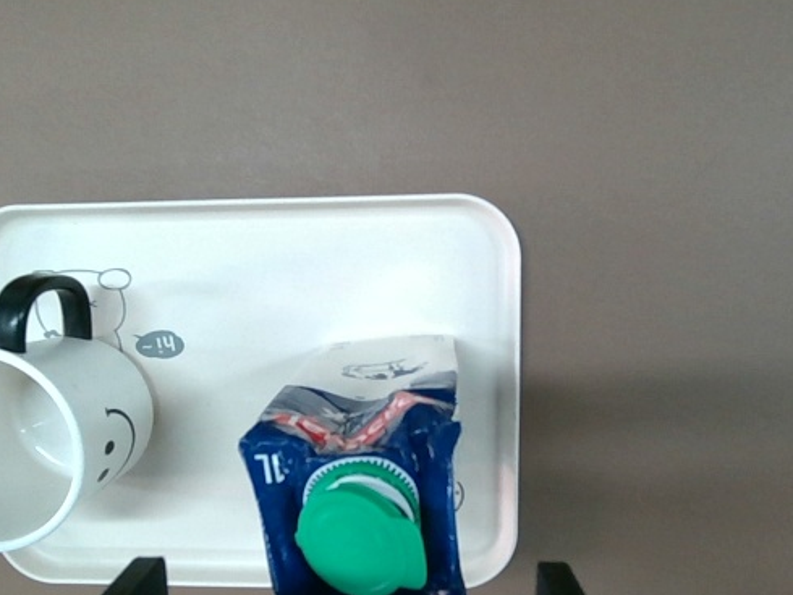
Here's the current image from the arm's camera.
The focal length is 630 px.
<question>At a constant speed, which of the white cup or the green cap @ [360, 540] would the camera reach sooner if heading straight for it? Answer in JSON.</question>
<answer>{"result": "the green cap"}</answer>
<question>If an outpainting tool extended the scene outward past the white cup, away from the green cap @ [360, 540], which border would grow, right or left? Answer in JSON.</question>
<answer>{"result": "left"}</answer>
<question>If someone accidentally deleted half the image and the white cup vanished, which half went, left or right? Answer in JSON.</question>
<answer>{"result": "left"}</answer>
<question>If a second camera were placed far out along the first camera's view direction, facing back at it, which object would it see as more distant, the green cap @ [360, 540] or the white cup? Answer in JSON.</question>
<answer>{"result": "the green cap"}</answer>
